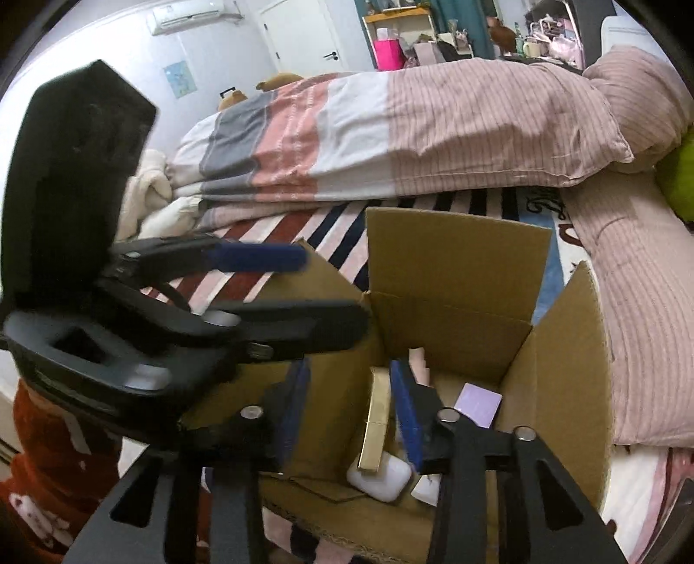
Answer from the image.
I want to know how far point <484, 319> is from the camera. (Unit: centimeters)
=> 18.3
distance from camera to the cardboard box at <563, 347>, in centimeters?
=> 10.8
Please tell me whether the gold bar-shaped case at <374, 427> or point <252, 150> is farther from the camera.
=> point <252, 150>
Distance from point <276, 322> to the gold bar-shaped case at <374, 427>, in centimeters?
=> 17.5
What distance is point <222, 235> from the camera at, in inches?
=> 23.9
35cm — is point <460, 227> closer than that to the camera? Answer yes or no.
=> yes
